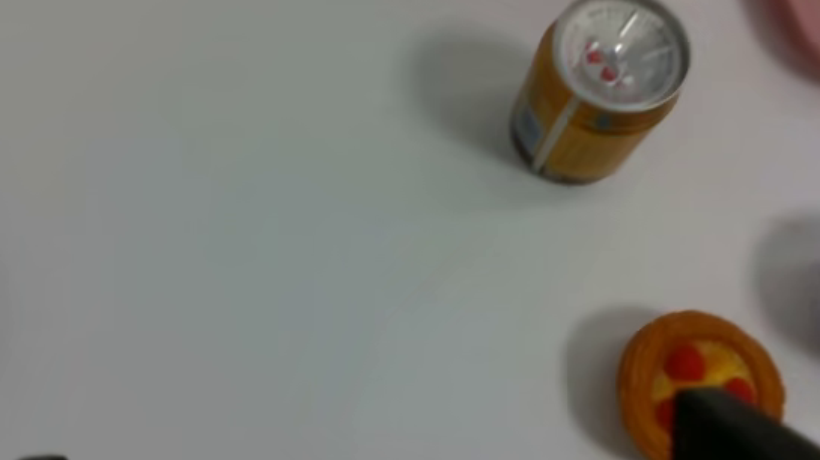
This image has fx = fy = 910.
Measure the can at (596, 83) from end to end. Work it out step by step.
Actual size ≈ 10.1 cm
Endpoints: (525, 161), (665, 8)
Apparent size = sqrt((665 - 525)^2 + (161 - 8)^2) = 207 px
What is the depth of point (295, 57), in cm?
49.5
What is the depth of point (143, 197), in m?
0.47
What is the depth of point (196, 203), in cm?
46.5
